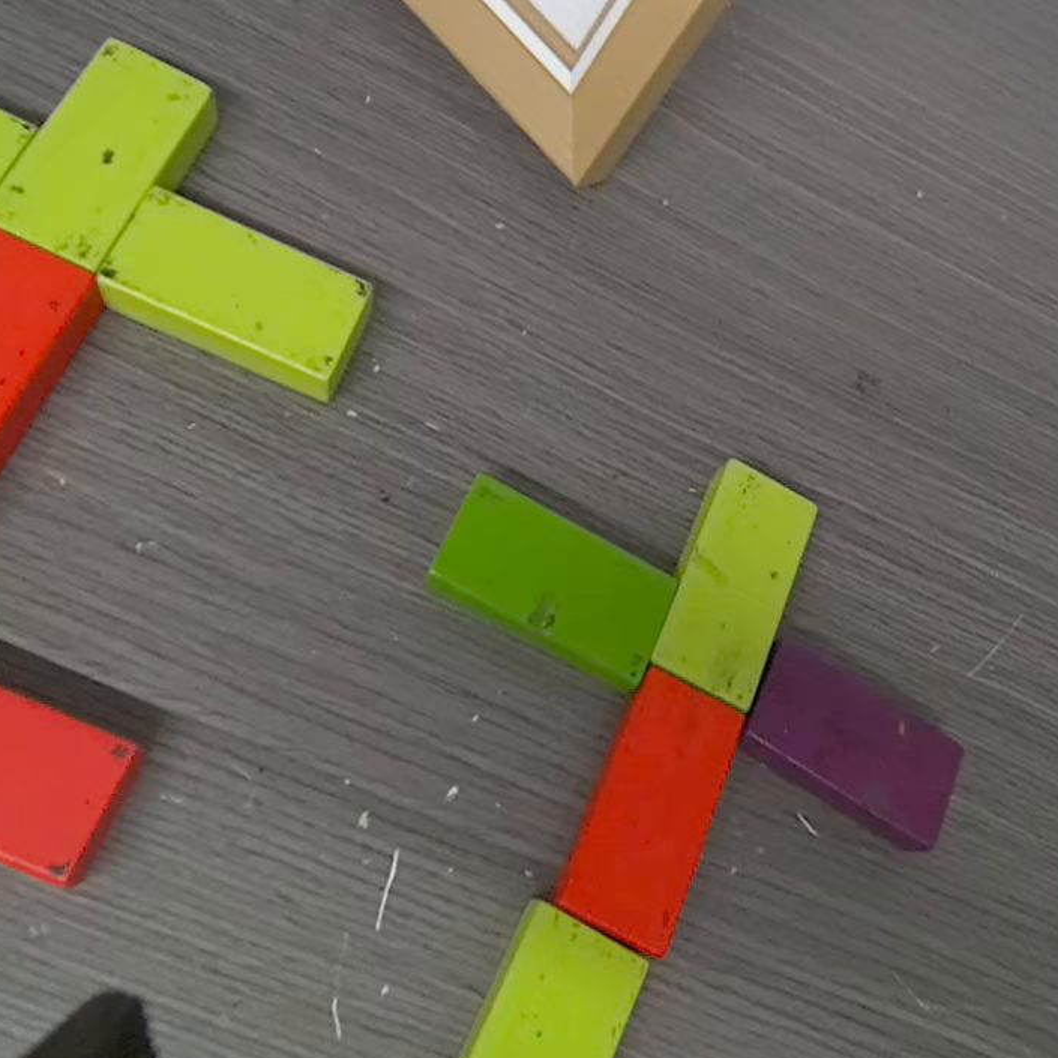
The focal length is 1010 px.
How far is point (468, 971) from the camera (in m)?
0.234
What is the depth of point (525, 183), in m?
0.307
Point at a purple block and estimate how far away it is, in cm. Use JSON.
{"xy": [836, 734], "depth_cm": 26.5}
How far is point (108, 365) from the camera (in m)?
0.257
